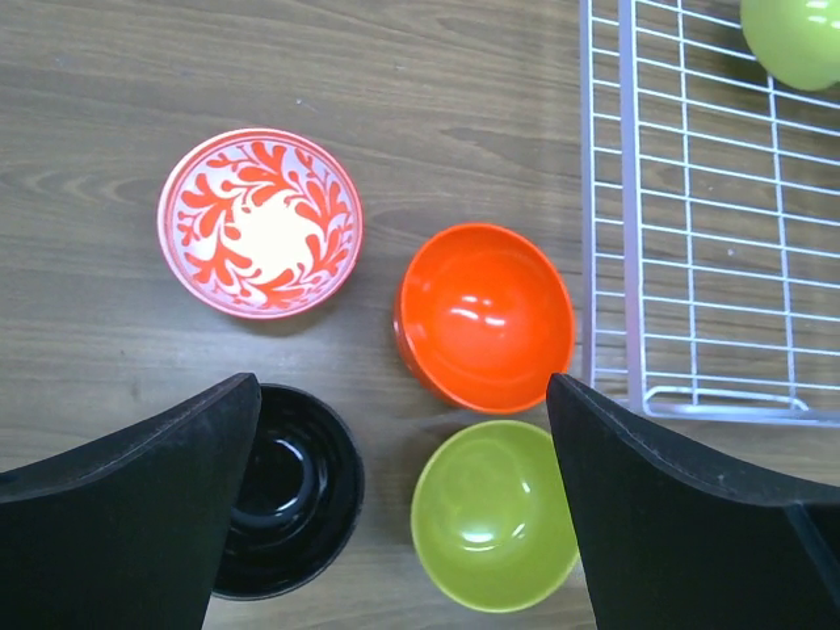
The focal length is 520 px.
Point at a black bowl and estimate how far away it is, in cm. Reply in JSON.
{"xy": [302, 492], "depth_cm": 31.6}
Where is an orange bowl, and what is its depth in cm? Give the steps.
Location: (482, 309)
Edges: (404, 278), (570, 360)
Apparent span = √((570 − 404)² + (360 − 278)²) = 185 px
True span ≈ 11.1 cm
Distance from the camera = focal length × true span / apparent span = 520 × 11.1 / 185 = 31.2 cm
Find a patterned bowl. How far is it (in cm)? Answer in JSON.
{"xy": [260, 219], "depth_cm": 33.6}
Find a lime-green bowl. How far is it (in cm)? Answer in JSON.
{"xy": [491, 519], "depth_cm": 35.1}
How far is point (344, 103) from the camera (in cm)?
37.7
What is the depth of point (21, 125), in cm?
32.7
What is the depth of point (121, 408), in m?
0.317
